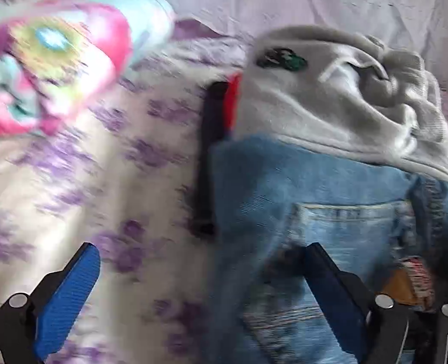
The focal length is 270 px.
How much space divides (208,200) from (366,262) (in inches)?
4.70

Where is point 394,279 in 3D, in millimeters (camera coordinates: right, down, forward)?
(102, 57, 124)

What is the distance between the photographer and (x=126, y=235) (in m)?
0.169

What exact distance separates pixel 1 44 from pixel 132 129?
6.72 inches

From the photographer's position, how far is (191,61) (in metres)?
0.451

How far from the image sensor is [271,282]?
0.106 meters

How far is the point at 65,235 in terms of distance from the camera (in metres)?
0.151

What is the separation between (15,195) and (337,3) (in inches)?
24.58

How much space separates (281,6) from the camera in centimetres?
46.7

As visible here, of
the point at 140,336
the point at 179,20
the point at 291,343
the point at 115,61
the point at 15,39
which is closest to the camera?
the point at 291,343

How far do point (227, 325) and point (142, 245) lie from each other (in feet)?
0.295

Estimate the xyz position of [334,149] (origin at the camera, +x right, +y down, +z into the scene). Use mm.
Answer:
(77, -22, 174)

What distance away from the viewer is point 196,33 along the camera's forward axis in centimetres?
53.1

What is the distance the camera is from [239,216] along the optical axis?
12.5 cm

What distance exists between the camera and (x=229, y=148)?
0.150m

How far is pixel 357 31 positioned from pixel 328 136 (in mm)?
468

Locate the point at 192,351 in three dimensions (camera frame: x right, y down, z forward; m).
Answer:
(-0.015, 0.093, 0.123)

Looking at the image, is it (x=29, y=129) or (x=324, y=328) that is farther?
(x=29, y=129)

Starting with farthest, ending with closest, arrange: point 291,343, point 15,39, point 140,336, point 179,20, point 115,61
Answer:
point 179,20 > point 115,61 > point 15,39 > point 140,336 > point 291,343

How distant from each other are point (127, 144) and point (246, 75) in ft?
0.424

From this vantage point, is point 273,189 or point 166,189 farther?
point 166,189

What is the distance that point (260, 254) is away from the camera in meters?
0.112

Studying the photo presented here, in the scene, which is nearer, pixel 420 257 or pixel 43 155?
pixel 420 257
